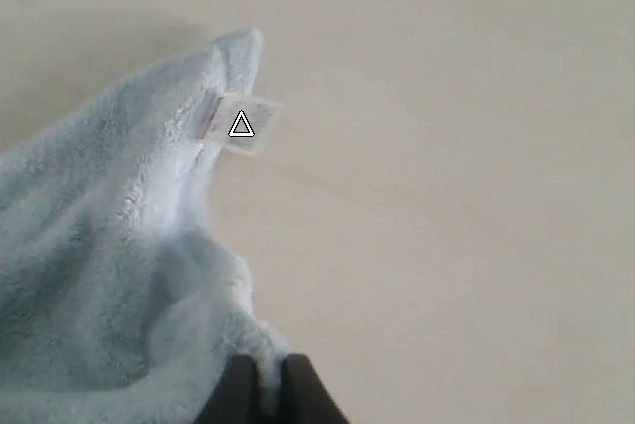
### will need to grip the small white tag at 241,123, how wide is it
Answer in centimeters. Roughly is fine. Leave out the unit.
3

